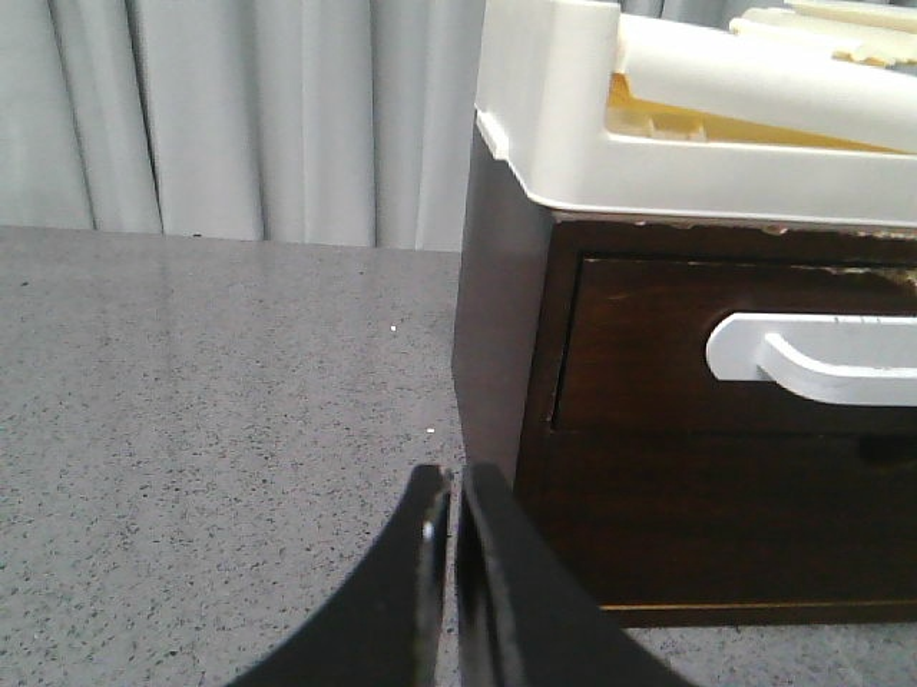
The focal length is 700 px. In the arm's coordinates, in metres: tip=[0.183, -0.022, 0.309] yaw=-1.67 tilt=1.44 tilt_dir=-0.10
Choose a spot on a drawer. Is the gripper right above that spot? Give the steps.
Drawer: pixel (635, 372)
Where the gripper would land: below the image
Offset right in the image ≈ 0.078 m
Offset up in the image ≈ 0.155 m
Image right, in the arm's axes = (cos(yaw), sin(yaw)) = (cos(-1.67), sin(-1.67)) = (-0.099, -0.995)
Image up, in the arm's axes = (-sin(yaw), cos(yaw)) = (0.995, -0.099)
Move = offset right * image right + offset up * image up = 0.078 * (-0.099, -0.995) + 0.155 * (0.995, -0.099) = (0.147, -0.093) m
Target = tip + move = (0.183, -0.022) + (0.147, -0.093) = (0.330, -0.115) m
Distance to move = sqrt(0.147^2 + (-0.093)^2) = 0.174 m
Lined up (within 0.02 m)? 0.174 >= 0.02, so no
